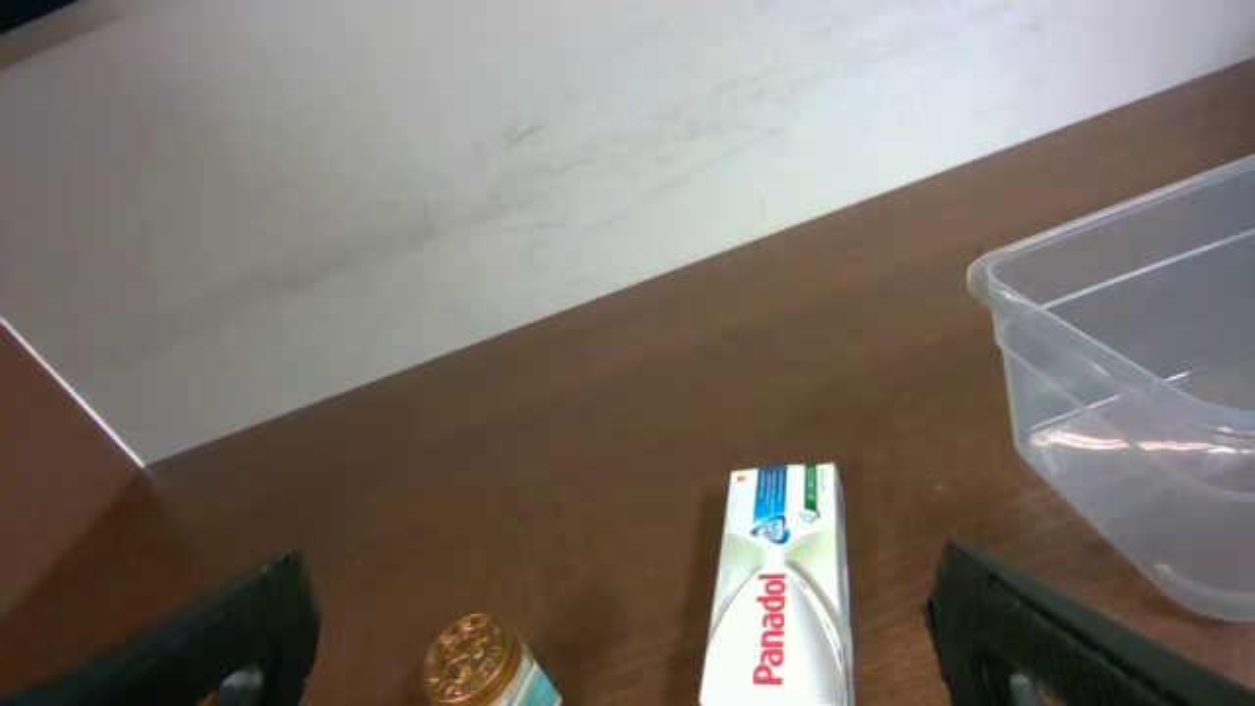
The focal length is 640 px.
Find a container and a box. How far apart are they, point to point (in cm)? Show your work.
Container: pixel (481, 669), depth ≈ 22.9 cm
Box: pixel (777, 644), depth ≈ 23.4 cm
Difference across the image ≈ 10.8 cm
Depth difference = 23.4 − 22.9 = 0.5 cm
Straight-line distance = √(difference across the image² + depth difference²) = √(10.8² + 0.5²) = 10.8 cm
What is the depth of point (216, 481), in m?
0.58
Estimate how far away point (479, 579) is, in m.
0.36
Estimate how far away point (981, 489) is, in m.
0.29
